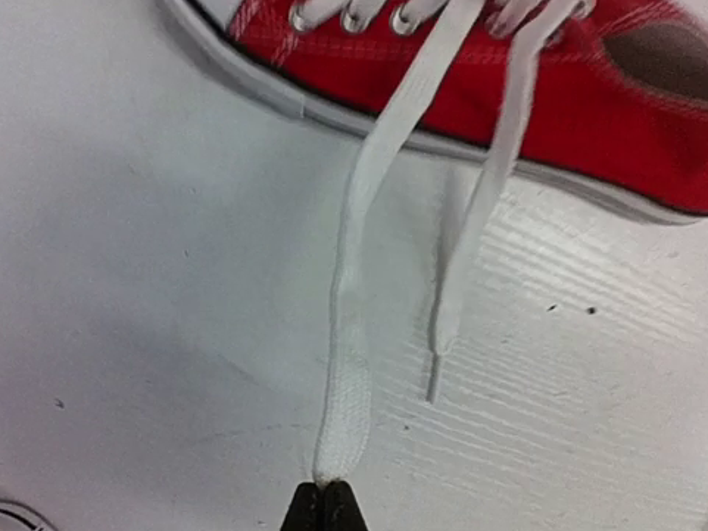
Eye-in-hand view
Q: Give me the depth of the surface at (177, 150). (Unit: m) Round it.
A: 0.19 m.
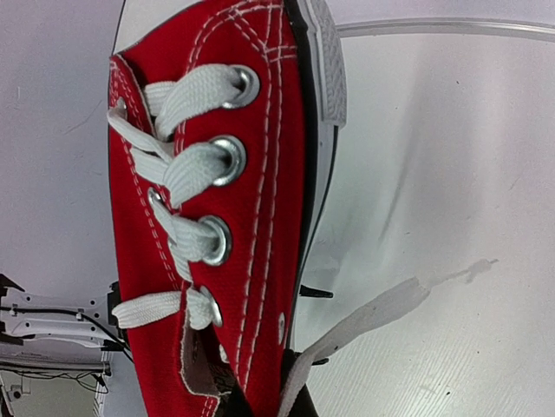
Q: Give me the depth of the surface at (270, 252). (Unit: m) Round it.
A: 0.06 m.
